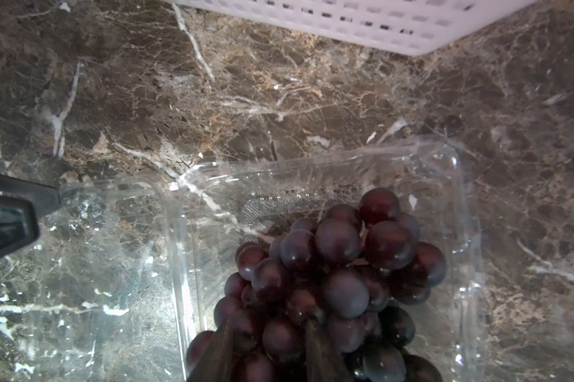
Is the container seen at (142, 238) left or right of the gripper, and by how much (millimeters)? Probably 97 millimeters to the left.
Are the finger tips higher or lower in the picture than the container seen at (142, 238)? The finger tips are lower in the picture.
